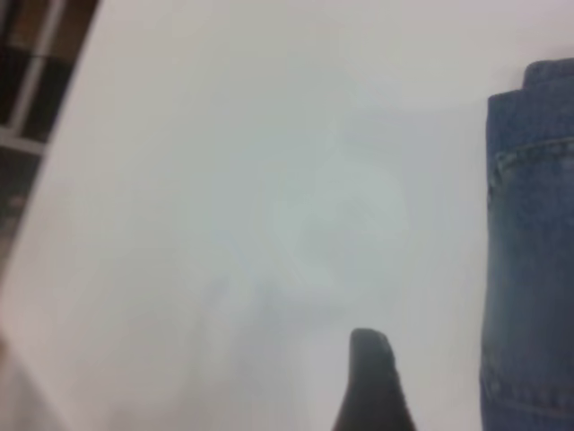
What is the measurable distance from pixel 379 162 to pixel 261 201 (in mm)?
103

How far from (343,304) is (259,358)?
7.9 cm

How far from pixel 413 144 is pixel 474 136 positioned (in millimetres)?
38

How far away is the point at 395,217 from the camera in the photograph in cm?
33.9

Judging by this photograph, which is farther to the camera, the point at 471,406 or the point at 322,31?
the point at 322,31

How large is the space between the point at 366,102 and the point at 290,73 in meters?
0.08

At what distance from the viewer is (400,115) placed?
1.153ft

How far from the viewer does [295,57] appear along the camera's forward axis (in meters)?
0.42

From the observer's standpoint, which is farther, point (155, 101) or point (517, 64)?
point (155, 101)

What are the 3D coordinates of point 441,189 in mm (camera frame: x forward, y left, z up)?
(323, -94, 19)

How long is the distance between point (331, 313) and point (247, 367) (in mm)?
82

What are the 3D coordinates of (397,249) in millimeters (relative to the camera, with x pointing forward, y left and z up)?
(334, -71, -18)

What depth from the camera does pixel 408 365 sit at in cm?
31.6

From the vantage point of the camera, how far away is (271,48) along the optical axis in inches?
17.43

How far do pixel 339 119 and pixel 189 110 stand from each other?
6.78 inches

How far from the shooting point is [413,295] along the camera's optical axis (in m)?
0.32

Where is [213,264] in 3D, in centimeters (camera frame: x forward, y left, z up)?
(43.7, 5.6, -3.5)

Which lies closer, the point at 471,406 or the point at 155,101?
the point at 471,406

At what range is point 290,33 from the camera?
1.418ft

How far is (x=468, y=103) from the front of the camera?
12.74 inches

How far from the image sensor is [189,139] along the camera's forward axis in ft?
1.60
